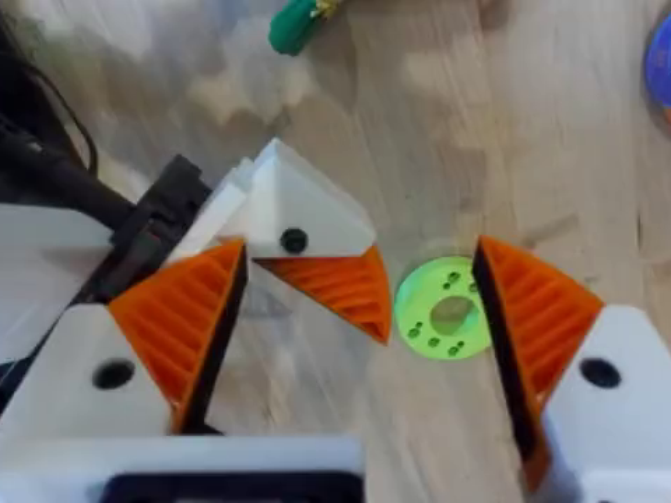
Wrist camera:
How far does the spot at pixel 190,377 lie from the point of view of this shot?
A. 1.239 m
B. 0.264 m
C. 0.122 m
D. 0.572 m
C. 0.122 m
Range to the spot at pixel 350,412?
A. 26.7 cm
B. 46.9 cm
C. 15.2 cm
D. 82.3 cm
B. 46.9 cm
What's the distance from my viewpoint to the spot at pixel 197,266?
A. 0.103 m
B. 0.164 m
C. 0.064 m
B. 0.164 m
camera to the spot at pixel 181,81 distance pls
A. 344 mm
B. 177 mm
A. 344 mm
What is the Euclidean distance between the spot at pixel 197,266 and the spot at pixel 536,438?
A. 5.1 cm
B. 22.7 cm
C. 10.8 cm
C. 10.8 cm
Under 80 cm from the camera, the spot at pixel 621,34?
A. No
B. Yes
B. Yes
